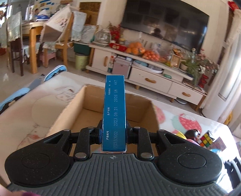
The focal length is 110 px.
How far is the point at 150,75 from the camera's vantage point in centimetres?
120.0

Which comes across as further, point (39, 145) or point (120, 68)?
point (120, 68)

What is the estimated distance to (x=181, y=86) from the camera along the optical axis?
1140 millimetres

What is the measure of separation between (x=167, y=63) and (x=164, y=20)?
559 millimetres

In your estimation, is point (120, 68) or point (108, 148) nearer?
point (108, 148)

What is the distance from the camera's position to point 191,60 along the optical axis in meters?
1.126

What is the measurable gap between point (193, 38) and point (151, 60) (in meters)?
0.701

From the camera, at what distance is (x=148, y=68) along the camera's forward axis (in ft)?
3.934

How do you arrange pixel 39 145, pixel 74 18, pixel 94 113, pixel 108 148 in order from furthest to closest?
pixel 74 18 → pixel 94 113 → pixel 108 148 → pixel 39 145

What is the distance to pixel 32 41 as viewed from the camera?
0.992m

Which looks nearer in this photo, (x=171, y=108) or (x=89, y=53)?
(x=171, y=108)

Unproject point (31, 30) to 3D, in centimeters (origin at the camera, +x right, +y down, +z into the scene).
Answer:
(-97.1, -84.3, 89.7)

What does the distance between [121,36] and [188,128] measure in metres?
1.343

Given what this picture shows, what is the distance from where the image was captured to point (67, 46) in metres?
1.254

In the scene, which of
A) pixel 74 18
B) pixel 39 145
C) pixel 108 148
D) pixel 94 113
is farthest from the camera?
pixel 74 18

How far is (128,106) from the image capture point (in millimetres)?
306

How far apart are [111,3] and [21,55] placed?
1378 mm

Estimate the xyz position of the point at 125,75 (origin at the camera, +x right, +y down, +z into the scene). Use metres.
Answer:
(0.154, -0.290, 1.280)

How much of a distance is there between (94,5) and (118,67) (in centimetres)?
102.1

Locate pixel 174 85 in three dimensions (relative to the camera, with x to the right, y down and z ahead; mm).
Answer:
(717, -171, 1162)

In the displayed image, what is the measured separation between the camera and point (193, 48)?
41.28 inches

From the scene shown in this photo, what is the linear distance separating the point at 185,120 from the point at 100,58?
1.179 metres

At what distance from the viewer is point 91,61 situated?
1382 millimetres
